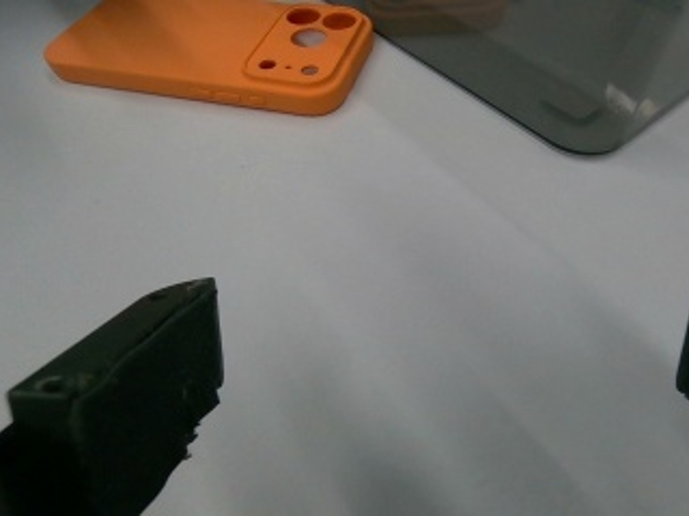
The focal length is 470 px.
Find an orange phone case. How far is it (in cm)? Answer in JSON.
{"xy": [209, 54], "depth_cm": 21.9}
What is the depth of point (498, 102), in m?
0.210
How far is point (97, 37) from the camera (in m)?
0.233
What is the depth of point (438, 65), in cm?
22.7
